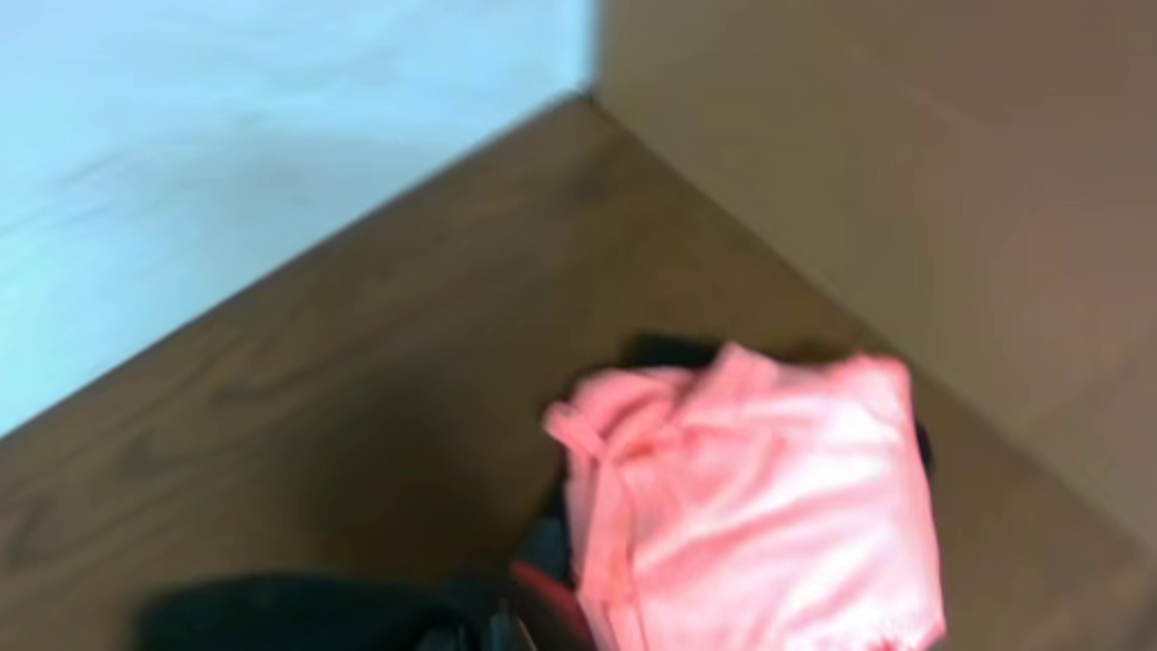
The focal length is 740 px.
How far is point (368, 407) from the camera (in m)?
0.51
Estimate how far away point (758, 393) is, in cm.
43.0
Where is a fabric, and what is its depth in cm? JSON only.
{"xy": [756, 556], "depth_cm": 39.3}
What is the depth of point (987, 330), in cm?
43.0
